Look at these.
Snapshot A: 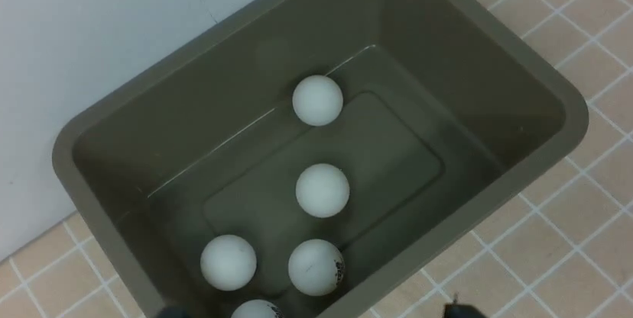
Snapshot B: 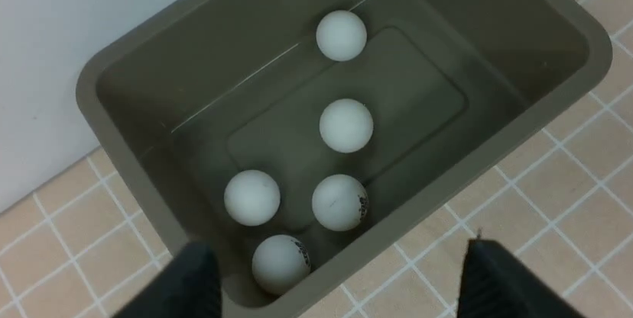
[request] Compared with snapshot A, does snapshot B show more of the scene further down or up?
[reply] down
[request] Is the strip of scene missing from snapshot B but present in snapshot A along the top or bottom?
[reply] top
